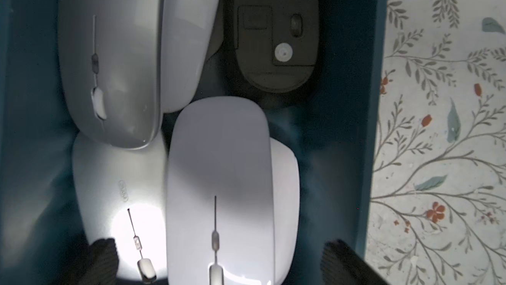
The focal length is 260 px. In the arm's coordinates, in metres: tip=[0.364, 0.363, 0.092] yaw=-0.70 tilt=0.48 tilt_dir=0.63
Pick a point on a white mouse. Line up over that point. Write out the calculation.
White mouse: at (219, 199)
Where the gripper would land: (217, 217)
Gap right in the image ≈ 0.001 m
Gap up in the image ≈ 0.007 m
Image right, in the arm's axes = (cos(yaw), sin(yaw)) = (cos(-0.70), sin(-0.70)) = (0.765, -0.644)
Image up, in the arm's axes = (-sin(yaw), cos(yaw)) = (0.644, 0.765)
Move = gap right × image right + gap up × image up = 0.001 × (0.765, -0.644) + 0.007 × (0.644, 0.765) = (0.005, 0.005) m
Goal = tip + move = (0.364, 0.363) + (0.005, 0.005) = (0.369, 0.368) m
Length of the move = √(0.005² + 0.005²) = 0.007 m
Lined up before the move (within 0.02 m)? 0.007 < 0.02, so yes
